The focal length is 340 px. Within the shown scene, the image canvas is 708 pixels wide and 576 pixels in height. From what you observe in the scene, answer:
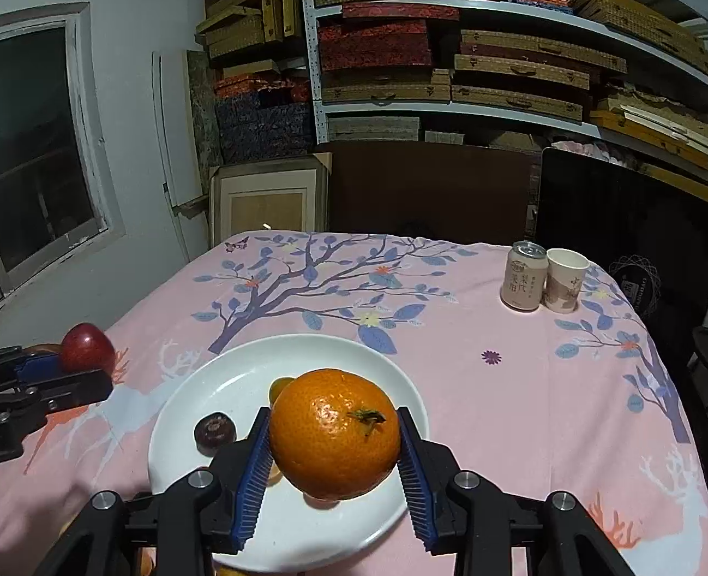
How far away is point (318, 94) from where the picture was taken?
4.249 ft

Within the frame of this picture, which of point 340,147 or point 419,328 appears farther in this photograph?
point 340,147

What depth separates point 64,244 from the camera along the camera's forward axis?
1.001 metres

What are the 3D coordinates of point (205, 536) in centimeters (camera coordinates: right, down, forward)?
(-3.3, 5.4, 5.4)

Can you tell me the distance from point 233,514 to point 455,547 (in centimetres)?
5.3

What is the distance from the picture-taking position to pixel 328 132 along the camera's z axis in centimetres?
139.8

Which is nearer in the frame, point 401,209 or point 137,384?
point 137,384

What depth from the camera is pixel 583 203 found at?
3.351 ft

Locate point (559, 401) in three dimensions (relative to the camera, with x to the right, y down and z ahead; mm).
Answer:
(231, 117, 308)

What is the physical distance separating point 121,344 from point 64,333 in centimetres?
97.8

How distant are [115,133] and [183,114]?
0.387m

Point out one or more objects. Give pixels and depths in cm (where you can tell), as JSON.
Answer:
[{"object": "dark fruit", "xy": [215, 433], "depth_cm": 26.9}, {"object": "paper cup", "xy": [565, 279], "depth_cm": 42.5}, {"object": "orange", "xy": [335, 433], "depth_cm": 9.1}, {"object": "can", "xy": [526, 277], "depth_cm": 44.1}, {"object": "dark screen", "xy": [628, 221]}]

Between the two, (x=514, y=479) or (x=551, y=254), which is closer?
(x=514, y=479)

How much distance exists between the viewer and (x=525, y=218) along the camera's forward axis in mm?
1210

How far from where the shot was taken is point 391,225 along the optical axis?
1.414 metres

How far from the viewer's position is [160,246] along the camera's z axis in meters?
1.421

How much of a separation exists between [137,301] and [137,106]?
91.6cm

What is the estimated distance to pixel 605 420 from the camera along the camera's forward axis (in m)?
0.265
